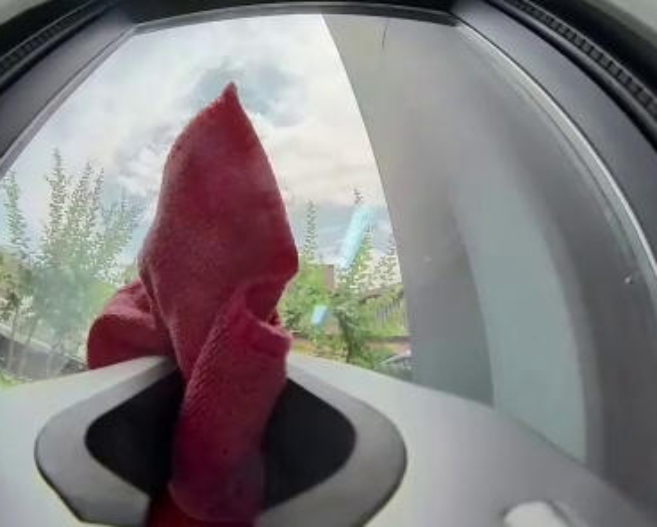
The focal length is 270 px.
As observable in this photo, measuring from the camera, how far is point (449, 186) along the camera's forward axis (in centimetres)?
68.5

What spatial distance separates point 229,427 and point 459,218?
2.252 feet

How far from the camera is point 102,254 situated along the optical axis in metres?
2.130

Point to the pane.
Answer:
[375, 199]

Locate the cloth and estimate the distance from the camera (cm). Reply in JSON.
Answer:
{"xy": [218, 304], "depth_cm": 7.9}

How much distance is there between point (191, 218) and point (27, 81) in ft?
1.179

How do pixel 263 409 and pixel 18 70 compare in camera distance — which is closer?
pixel 263 409

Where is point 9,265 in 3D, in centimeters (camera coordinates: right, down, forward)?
(-311.0, 16.4, 149.4)

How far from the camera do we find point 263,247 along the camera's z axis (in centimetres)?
8.5

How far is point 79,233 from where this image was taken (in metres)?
2.003

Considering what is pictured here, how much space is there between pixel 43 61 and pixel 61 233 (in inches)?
116.20

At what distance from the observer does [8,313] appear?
61.93 inches

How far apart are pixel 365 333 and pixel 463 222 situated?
1700 mm

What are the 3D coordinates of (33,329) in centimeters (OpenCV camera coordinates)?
(-301.8, 88.6, 175.7)

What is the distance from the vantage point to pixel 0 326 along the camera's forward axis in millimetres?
1545

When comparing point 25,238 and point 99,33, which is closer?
point 99,33

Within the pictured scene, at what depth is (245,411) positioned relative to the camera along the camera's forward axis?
76 millimetres

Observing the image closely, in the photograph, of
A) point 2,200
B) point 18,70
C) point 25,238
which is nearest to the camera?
point 18,70

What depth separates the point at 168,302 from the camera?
0.257ft
